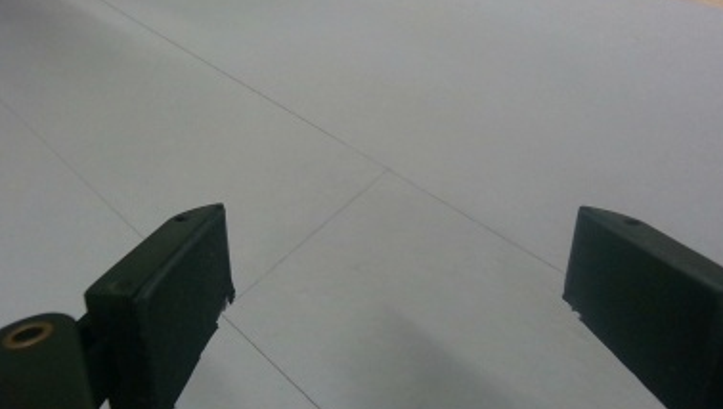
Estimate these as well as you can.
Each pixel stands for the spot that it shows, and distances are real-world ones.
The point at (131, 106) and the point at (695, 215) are 10.6 inches apart.
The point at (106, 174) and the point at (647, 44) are 12.8 inches apart.
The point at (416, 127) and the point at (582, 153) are 3.2 inches apart.
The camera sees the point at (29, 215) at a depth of 6.4 inches.
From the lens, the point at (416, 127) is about 8.2 inches away.
